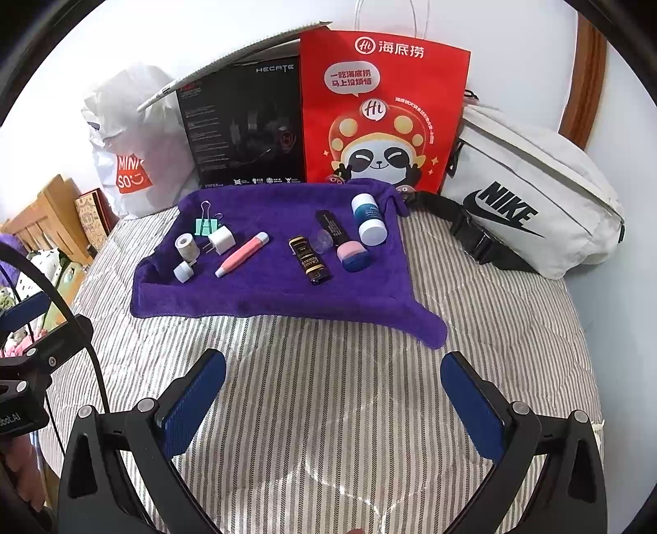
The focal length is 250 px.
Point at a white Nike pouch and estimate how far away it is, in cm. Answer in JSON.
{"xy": [530, 197], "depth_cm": 26.5}
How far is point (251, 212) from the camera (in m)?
0.379
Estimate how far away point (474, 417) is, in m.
0.073
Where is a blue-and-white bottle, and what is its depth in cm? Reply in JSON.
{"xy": [368, 219], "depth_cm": 31.9}
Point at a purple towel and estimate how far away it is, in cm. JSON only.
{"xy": [255, 300], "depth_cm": 25.1}
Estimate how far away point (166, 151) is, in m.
0.322
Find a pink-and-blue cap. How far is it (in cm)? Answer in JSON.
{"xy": [353, 256], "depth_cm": 29.8}
